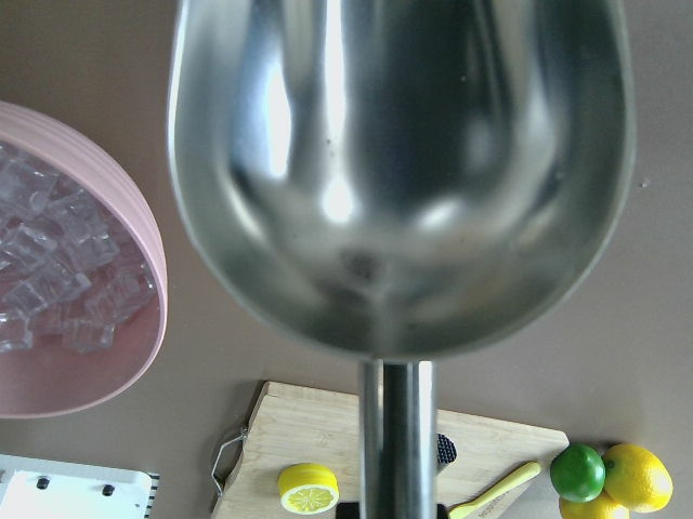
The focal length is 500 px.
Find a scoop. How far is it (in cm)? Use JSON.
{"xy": [401, 173], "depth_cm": 10.6}
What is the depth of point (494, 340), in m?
0.094
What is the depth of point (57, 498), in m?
0.484
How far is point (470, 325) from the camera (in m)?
0.093
